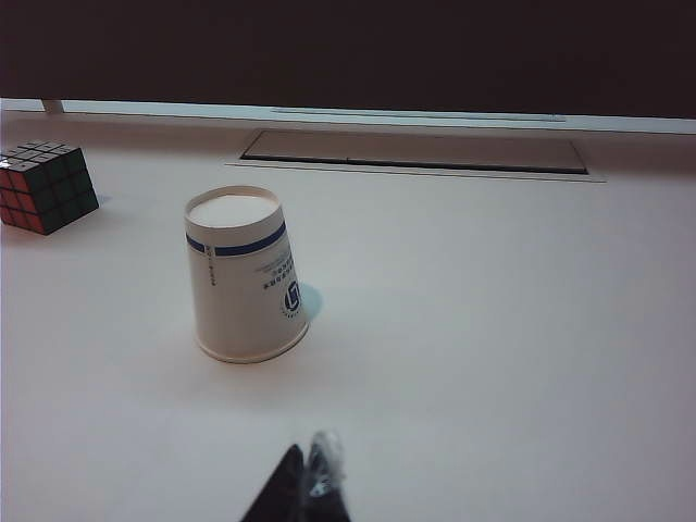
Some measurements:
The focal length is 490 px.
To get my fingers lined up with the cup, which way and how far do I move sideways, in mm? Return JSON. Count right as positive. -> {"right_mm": -55}
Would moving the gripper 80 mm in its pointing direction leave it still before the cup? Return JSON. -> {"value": true}
